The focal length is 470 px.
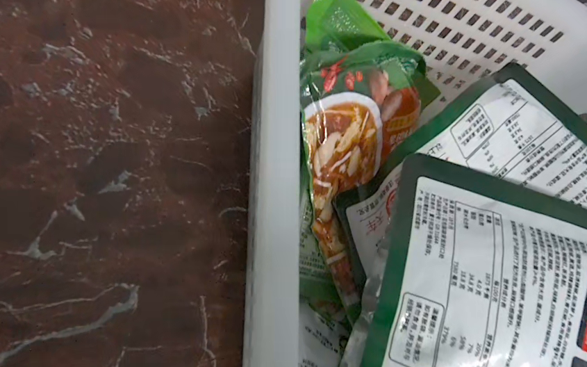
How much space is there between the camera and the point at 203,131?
253 mm

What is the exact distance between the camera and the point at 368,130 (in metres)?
0.237

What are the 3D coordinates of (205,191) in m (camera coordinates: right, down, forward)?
(-0.046, 0.004, 0.245)

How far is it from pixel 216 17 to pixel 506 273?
204 millimetres

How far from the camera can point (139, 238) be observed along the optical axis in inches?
8.71

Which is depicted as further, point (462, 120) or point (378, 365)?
point (462, 120)

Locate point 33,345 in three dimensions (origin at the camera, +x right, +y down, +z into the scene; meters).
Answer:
(-0.105, 0.061, 0.189)

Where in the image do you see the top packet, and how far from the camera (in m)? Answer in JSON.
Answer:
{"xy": [566, 341], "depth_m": 0.191}

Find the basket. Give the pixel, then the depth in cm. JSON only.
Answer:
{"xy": [258, 267], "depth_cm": 14.4}

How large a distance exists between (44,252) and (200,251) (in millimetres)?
69

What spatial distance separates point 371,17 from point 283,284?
0.180 m

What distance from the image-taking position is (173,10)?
264 millimetres

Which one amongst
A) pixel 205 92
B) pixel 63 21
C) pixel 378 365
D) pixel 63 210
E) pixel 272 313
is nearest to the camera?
pixel 272 313

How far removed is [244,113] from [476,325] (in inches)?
6.29

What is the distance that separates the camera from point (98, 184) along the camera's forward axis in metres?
0.219

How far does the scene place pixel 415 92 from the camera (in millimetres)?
267

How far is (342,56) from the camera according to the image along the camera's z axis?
0.736 feet

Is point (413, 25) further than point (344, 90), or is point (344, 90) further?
point (413, 25)

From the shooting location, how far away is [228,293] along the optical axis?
0.773 ft
